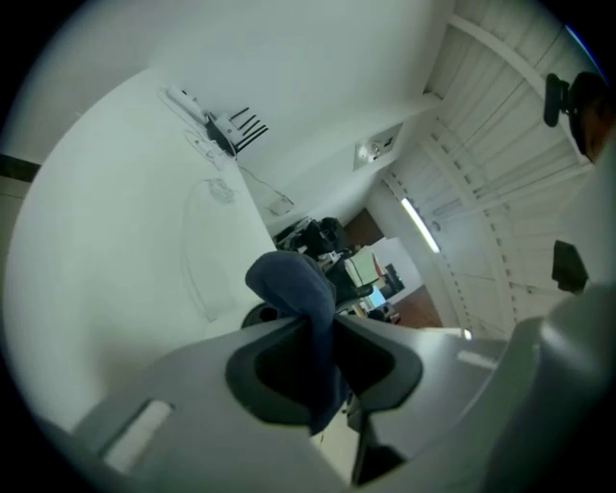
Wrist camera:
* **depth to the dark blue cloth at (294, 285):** 0.09 m
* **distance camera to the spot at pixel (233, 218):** 0.38 m
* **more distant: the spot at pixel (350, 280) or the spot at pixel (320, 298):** the spot at pixel (350, 280)
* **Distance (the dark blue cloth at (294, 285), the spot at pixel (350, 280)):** 1.46 m
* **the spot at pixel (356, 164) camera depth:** 1.42 m
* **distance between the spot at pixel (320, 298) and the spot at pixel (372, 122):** 1.50 m
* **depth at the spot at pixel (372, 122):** 0.99 m
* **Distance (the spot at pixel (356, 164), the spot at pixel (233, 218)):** 1.47 m
